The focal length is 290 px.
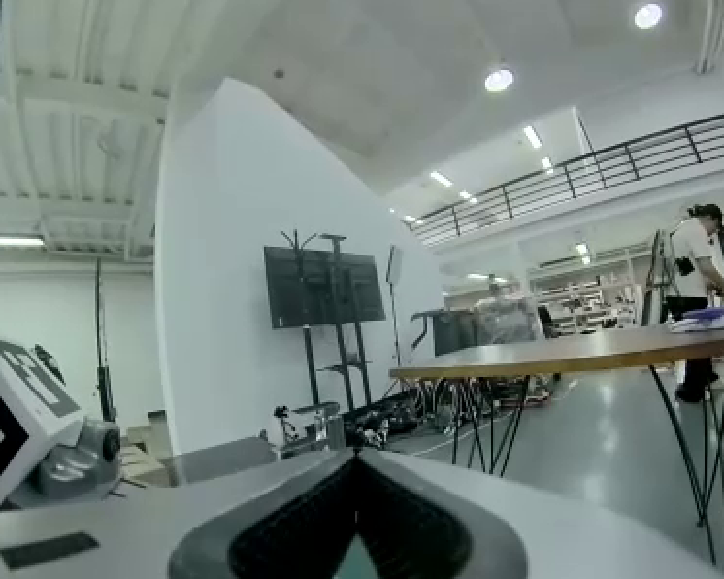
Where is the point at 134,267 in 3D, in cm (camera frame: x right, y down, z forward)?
(-313.6, -34.6, 346.0)

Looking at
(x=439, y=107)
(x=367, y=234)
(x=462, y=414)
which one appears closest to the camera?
(x=462, y=414)

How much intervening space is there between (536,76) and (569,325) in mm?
5074

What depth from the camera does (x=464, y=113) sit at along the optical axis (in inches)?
224.79

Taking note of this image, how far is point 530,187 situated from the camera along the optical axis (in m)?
5.621

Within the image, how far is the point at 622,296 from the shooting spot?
183.04 inches

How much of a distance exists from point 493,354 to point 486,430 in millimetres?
1511

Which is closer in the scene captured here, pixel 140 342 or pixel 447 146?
pixel 140 342

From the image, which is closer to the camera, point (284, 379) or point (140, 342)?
point (284, 379)

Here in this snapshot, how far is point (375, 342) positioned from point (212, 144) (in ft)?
7.326

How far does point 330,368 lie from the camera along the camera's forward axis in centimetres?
240.2

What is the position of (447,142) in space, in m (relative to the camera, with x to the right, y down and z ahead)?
(1.949, -3.380, 6.247)

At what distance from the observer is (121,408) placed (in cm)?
308.3

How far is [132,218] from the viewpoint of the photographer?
8.043 feet

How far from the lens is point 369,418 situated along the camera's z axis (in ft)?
7.309

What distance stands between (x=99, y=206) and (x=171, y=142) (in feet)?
7.119

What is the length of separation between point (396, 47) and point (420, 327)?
4.594 metres

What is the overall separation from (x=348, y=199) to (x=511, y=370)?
2.973 m

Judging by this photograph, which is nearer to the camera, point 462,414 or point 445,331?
point 462,414

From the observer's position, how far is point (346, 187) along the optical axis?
3.323 m

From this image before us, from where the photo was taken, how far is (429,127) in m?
6.078

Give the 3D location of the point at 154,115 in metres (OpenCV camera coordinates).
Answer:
(-1.292, -1.107, 1.472)

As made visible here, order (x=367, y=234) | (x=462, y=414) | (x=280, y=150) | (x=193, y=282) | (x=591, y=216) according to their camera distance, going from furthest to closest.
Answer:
(x=591, y=216) > (x=367, y=234) > (x=280, y=150) > (x=462, y=414) > (x=193, y=282)
